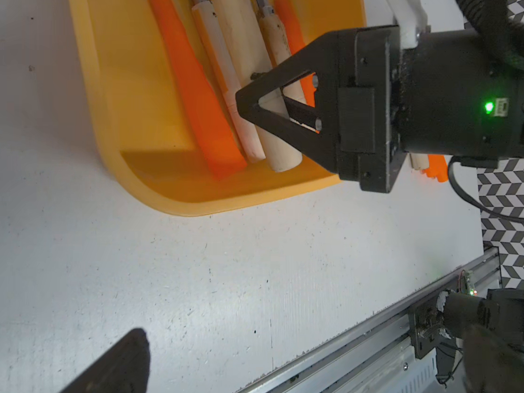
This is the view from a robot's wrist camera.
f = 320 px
What is the fingertip distance to the orange handle at (214, 135)? In meters, please. Round it. Answer in JSON. -> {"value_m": 0.18}
